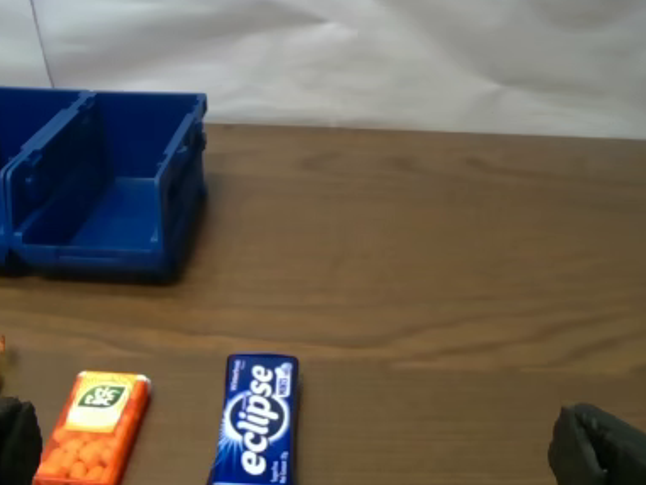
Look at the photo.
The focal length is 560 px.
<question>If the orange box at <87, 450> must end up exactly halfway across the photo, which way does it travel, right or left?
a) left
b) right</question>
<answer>b) right</answer>
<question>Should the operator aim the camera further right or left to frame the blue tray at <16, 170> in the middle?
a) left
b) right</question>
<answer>a) left</answer>
